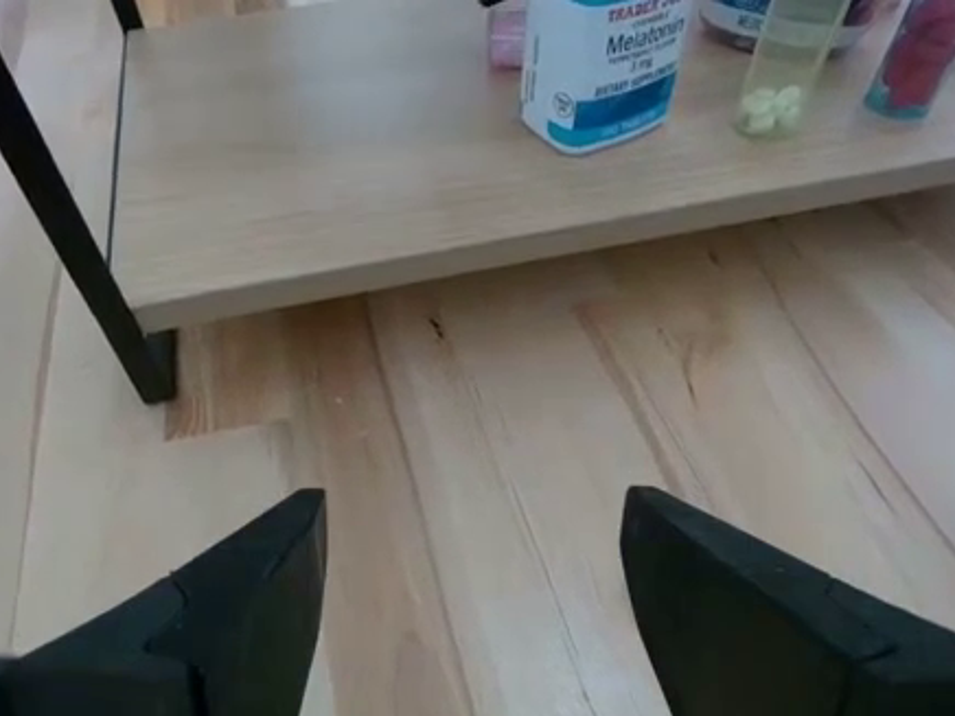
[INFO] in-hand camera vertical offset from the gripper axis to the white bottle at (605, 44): up 8.1 centimetres
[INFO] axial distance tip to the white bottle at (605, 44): 15.7 centimetres
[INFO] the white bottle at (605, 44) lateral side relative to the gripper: right
